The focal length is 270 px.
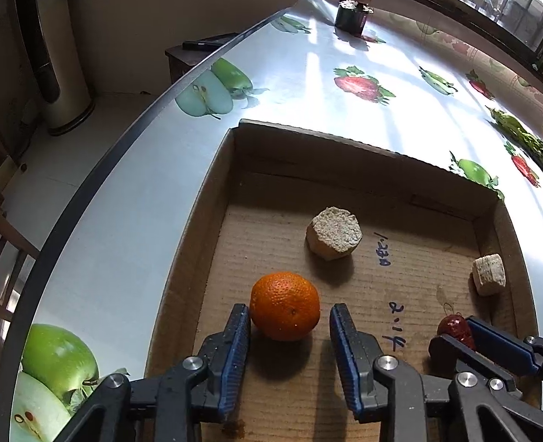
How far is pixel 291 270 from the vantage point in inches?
5.61

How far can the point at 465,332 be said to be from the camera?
0.359ft

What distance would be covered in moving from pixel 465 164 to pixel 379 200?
0.470 feet

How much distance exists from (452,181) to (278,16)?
39.5cm

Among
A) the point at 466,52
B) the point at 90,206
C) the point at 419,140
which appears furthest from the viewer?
the point at 466,52

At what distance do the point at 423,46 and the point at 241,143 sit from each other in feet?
1.75

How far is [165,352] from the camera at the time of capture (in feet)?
0.31

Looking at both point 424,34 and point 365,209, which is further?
point 424,34

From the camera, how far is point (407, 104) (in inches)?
10.58

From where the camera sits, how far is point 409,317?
13.2 centimetres

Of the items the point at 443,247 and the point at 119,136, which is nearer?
the point at 443,247

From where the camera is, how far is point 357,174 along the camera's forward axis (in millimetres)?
171

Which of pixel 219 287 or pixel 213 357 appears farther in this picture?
pixel 219 287

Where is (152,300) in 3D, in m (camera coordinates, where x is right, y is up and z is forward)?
(-0.063, -0.041, 0.128)

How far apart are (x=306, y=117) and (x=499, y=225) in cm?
18.3

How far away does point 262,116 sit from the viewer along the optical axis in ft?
0.71

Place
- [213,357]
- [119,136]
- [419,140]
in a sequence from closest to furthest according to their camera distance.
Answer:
[213,357] → [419,140] → [119,136]

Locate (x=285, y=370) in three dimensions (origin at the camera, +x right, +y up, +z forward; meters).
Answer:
(0.006, -0.070, 0.114)

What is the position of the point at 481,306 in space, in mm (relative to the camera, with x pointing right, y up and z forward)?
(145, -57, 139)

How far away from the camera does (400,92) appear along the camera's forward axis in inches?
11.18

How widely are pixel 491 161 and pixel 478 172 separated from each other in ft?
0.17

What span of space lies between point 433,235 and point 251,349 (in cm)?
14.0

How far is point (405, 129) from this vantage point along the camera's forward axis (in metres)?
0.24
